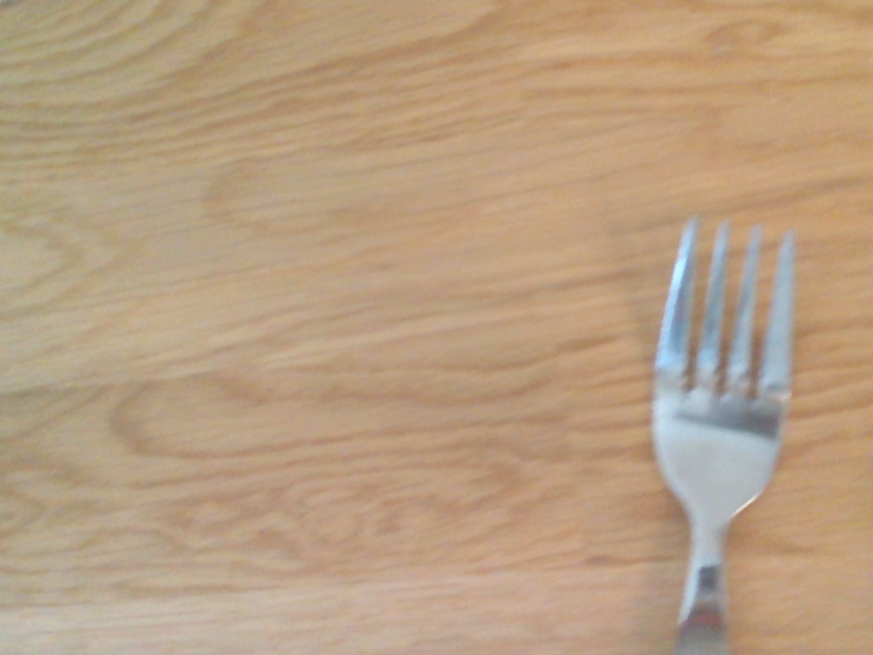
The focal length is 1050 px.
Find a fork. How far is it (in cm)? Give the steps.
Location: (716, 430)
Edges: (658, 465), (772, 472)
Span in the image = sqrt((772 - 658)^2 + (472 - 465)^2) = 114 px
Real span: about 2.3 cm
Depth = focal length * real span / span in the image = 1050 * 2.3 / 114 = 21.2 cm
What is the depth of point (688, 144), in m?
0.23
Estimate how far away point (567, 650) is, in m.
0.22
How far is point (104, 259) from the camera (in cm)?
24.7
